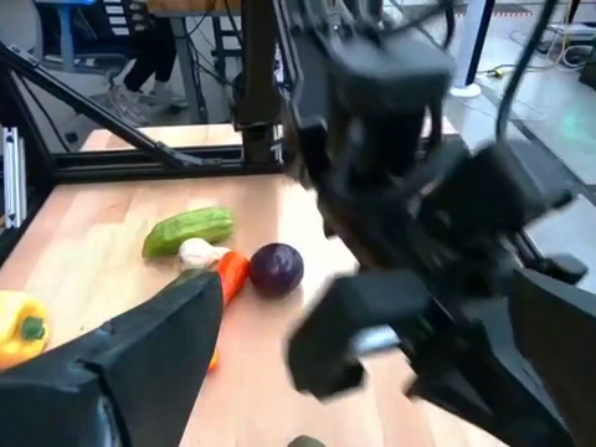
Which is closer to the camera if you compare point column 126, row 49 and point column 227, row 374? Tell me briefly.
The closer one is point column 227, row 374.

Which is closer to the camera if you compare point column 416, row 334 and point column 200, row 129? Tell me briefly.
The closer one is point column 416, row 334.

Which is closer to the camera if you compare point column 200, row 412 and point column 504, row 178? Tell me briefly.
The closer one is point column 504, row 178.

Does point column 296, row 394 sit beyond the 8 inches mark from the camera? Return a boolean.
True

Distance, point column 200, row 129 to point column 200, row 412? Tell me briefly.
I get 24.0 inches.

